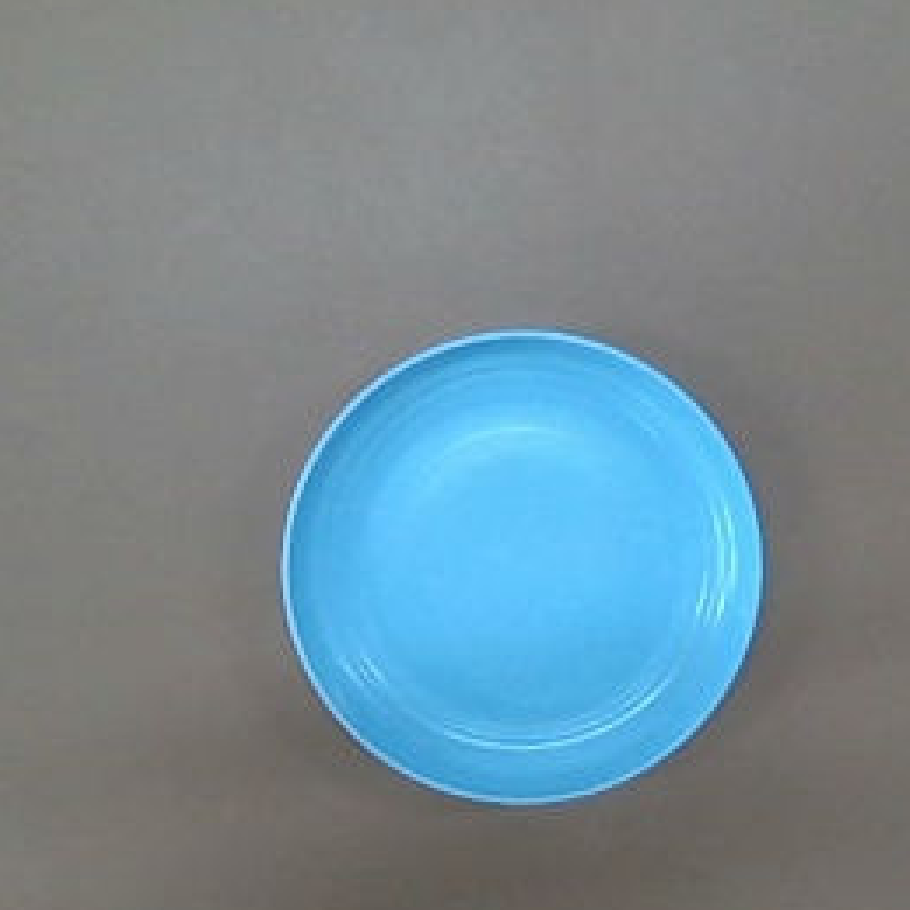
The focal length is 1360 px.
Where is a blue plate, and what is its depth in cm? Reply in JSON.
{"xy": [519, 540], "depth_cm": 57.3}
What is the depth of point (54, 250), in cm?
55.6
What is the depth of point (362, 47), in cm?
54.9
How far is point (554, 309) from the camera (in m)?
0.567
